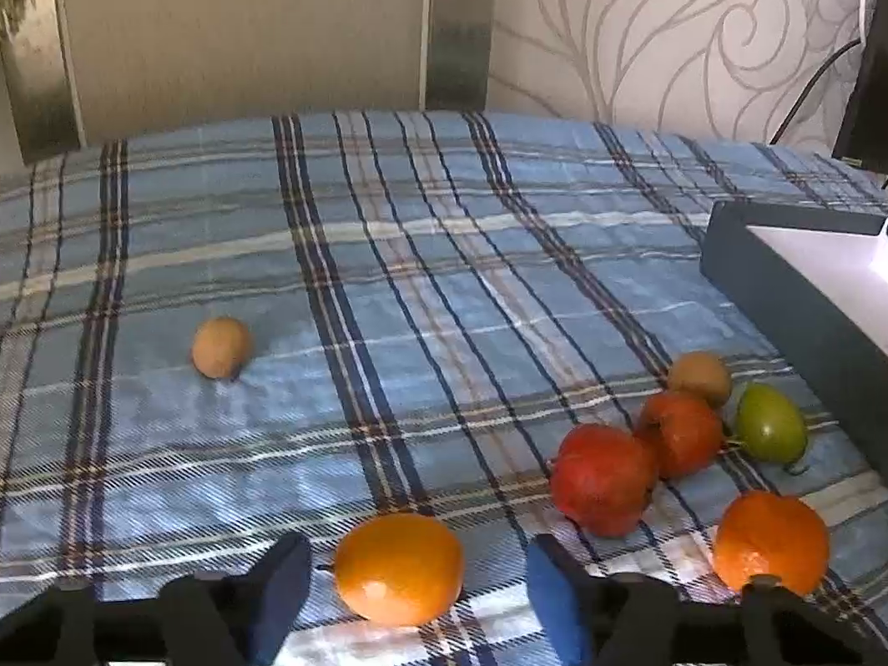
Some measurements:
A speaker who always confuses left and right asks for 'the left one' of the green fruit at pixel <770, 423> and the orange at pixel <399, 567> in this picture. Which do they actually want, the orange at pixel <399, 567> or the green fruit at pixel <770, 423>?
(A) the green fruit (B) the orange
A
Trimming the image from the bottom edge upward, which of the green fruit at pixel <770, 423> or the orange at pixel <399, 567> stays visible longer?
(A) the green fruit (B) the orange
A
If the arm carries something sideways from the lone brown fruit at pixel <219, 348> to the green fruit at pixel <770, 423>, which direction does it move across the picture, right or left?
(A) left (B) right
B
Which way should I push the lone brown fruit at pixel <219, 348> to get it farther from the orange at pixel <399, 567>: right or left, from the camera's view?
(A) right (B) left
B
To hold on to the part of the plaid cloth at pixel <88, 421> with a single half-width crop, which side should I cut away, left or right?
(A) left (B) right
B
